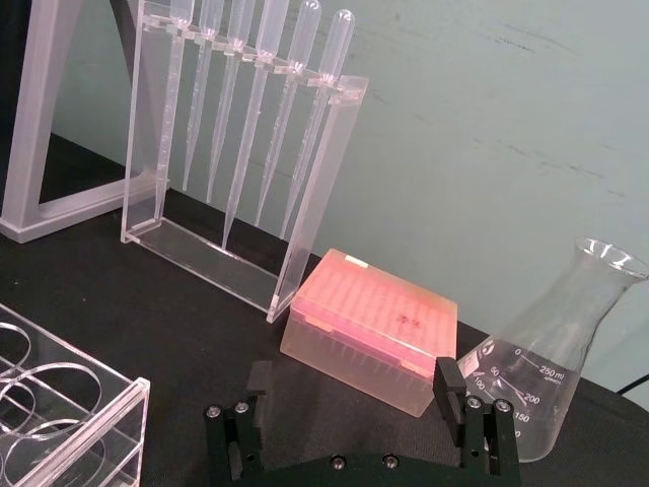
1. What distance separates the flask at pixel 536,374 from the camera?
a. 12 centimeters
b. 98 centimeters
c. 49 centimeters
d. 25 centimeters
d
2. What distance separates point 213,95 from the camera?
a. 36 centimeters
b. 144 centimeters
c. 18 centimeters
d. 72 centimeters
d
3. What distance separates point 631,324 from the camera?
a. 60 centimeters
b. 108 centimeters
a
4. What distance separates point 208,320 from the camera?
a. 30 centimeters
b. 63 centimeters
a
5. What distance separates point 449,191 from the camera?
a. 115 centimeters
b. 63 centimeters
b
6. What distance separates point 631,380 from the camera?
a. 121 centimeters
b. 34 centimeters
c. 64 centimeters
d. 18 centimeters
c
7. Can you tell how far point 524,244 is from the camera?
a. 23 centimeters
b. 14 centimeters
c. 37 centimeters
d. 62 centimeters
d
